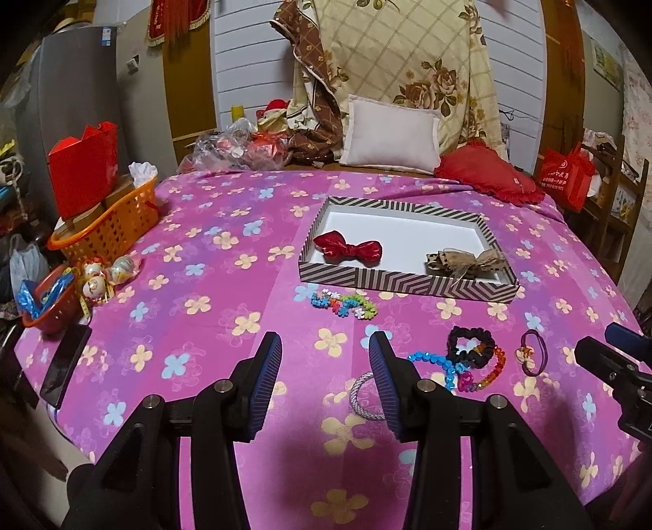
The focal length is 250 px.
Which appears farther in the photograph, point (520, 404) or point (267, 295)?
point (267, 295)

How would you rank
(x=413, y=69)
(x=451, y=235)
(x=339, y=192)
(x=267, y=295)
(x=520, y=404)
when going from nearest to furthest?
1. (x=520, y=404)
2. (x=267, y=295)
3. (x=451, y=235)
4. (x=339, y=192)
5. (x=413, y=69)

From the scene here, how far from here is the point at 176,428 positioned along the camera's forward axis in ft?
0.201

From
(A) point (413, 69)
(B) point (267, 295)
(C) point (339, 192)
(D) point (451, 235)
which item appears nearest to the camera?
(B) point (267, 295)

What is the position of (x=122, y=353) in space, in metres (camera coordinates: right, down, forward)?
(-0.283, 0.110, 0.249)

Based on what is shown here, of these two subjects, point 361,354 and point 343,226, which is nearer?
point 361,354

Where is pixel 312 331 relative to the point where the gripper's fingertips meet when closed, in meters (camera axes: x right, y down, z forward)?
(-0.016, 0.033, 0.160)

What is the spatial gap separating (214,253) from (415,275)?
335 millimetres

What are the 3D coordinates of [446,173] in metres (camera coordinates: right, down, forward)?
(0.435, -0.363, 0.782)

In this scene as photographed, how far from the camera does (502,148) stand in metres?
0.820

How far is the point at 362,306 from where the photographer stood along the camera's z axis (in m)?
0.317

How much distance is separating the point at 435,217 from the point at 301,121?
757 mm

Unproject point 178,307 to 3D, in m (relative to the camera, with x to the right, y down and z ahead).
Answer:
(-0.217, 0.049, 0.321)

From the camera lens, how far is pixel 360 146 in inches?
35.21

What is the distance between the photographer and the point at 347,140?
3.023 feet

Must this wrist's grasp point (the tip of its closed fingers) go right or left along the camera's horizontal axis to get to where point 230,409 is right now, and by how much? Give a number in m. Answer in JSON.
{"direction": "left", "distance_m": 0.031}

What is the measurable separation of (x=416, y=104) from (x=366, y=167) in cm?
43.3

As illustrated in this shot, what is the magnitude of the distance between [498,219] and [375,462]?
24.25 inches

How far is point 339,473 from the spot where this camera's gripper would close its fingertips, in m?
0.143

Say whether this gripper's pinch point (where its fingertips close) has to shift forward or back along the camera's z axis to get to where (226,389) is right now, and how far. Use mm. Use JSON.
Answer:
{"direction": "back", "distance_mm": 57}

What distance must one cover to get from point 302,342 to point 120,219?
0.491 meters

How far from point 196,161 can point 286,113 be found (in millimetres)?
442

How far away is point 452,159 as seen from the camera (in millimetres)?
795

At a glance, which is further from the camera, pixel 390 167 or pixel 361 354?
pixel 390 167

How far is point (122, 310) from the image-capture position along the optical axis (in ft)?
1.012

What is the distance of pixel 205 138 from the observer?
81.0cm

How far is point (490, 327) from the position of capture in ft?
0.918
